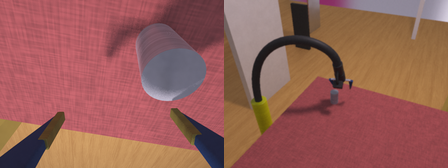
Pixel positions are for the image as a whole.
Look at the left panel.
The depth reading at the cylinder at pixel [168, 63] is 106 mm.
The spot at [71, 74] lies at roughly 211 mm from the camera.
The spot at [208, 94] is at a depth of 213 mm.
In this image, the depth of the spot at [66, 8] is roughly 161 mm.
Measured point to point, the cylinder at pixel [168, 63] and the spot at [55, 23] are 140 mm apart.
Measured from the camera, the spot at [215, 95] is 214 mm away.
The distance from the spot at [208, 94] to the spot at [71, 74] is 205 mm.
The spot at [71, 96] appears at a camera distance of 236 mm.
